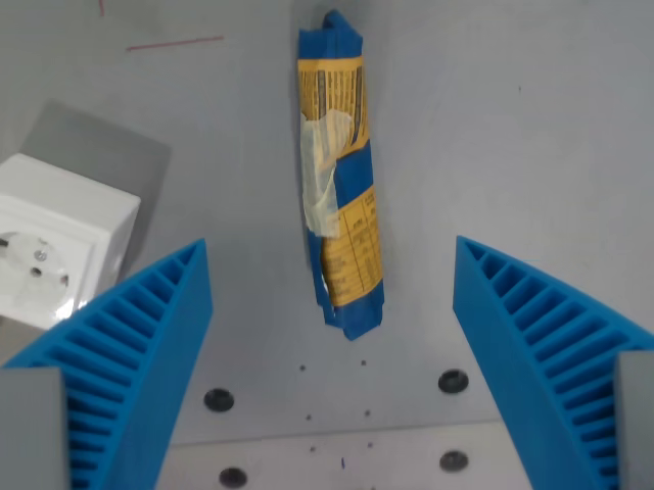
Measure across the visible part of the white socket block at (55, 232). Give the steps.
Physical size ≈ 7.6 cm
Edges: (28, 324), (73, 173)
Size in the image = sqrt((73 - 28)^2 + (324 - 173)^2) = 158 px
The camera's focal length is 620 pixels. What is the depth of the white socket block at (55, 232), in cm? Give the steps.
Depth = focal length * physical size / size in the image = 620 * 7.6 / 158 = 29.8 cm
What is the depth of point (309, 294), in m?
0.345
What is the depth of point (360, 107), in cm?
27.6
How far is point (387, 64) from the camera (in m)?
0.295
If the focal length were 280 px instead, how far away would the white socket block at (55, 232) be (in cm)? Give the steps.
Depth = focal length * physical size / size in the image = 280 * 7.6 / 158 = 13.5 cm
